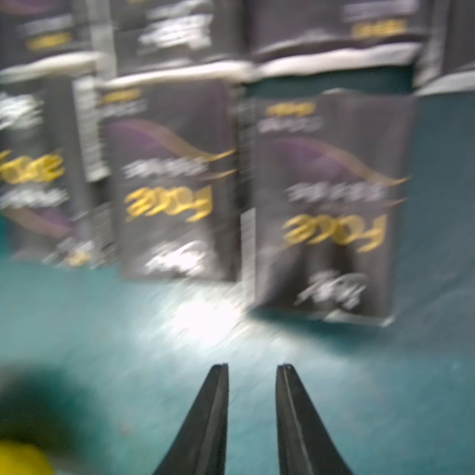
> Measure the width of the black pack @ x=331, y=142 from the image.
About 42 millimetres across.
